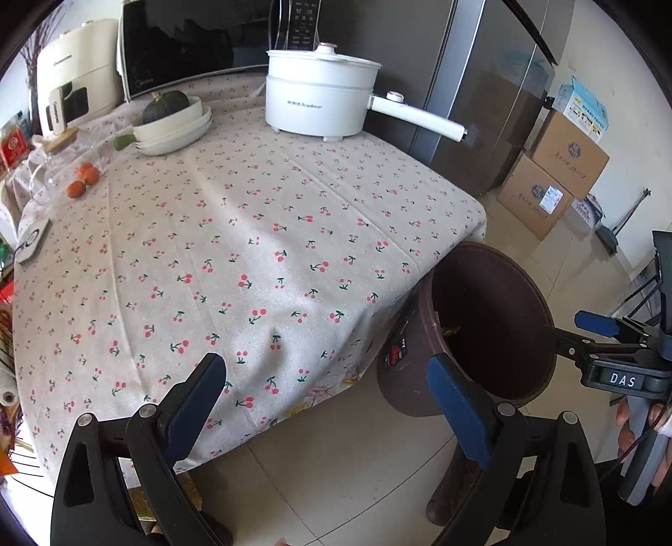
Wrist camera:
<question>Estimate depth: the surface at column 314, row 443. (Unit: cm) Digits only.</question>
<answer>41.6</answer>
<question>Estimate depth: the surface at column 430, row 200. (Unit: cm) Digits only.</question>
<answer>36.6</answer>
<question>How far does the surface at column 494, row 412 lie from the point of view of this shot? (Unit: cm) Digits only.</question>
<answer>6.3</answer>
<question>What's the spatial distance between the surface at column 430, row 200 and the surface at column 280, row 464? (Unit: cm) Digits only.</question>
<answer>52.5</answer>
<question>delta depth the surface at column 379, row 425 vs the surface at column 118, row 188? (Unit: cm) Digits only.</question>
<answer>14.9</answer>
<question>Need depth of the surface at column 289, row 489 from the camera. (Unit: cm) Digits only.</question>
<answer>35.3</answer>
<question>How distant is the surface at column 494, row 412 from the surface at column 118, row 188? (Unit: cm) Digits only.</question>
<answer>51.7</answer>
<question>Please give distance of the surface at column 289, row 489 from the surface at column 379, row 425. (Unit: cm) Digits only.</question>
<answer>21.9</answer>
